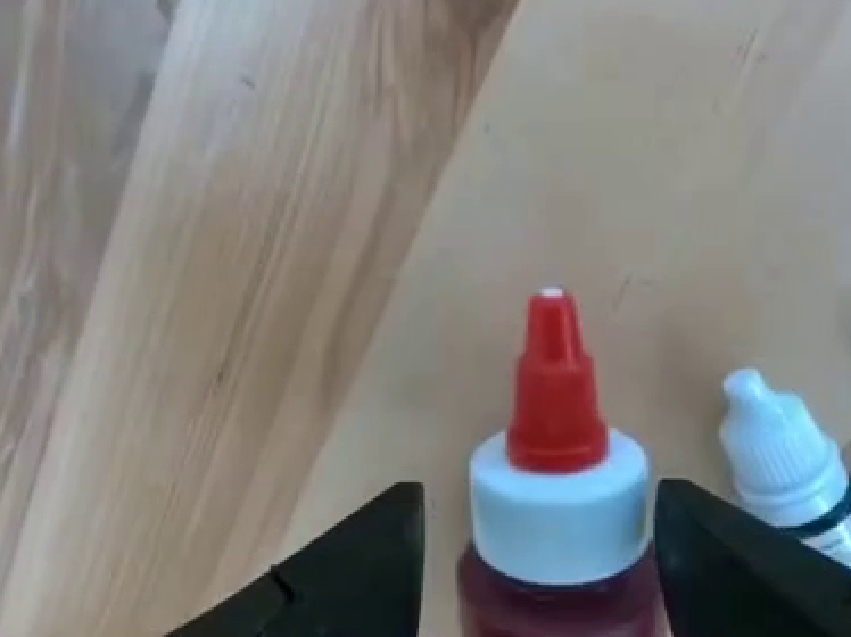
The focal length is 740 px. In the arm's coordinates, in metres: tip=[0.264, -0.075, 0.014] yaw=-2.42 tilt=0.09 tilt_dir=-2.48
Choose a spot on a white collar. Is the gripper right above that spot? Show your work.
White collar: at (560, 515)
Going straight down, the gripper lands at: (545, 517)
Gap right in the picture ~ 0.000 m
Gap up in the picture ~ 0.005 m
Picture right, in the arm's axes = (cos(yaw), sin(yaw)) = (cos(-2.42), sin(-2.42)) = (-0.751, -0.661)
Picture up, in the arm's axes = (-sin(yaw), cos(yaw)) = (0.661, -0.751)
Move = gap right * picture right + gap up * picture up = 0.000 * (-0.751, -0.661) + 0.005 * (0.661, -0.751) = (0.003, -0.004) m
Target = tip + move = (0.264, -0.075) + (0.003, -0.004) = (0.267, -0.079) m
Length of the move = sqrt(0.003**2 + (-0.004)**2) = 0.005 m
Lined up (within 0.02 m)? 0.005 < 0.02, so yes
